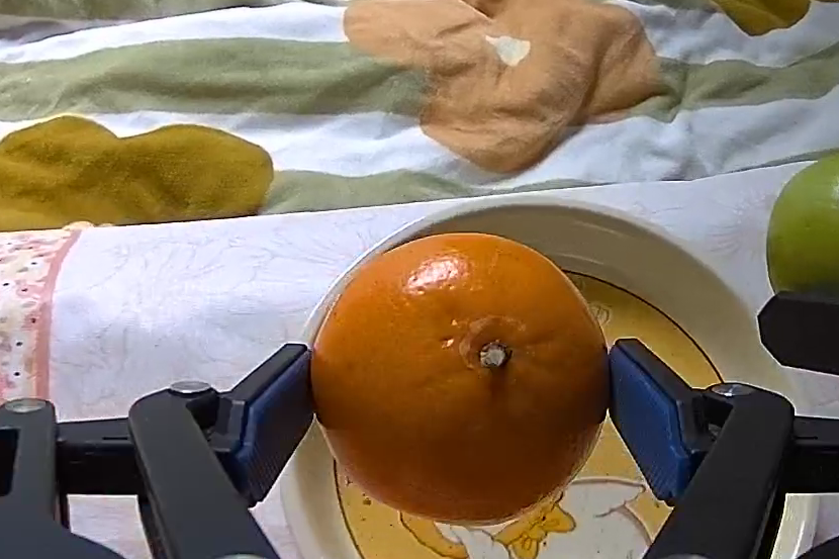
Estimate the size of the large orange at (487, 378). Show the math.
Physical size: about 5.5 cm
Endpoints: (311, 378), (607, 378)
Size in the image = 607 - 311 = 296 px
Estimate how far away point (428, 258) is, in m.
0.140
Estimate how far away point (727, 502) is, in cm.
7.3
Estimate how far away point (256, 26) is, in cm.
61.8
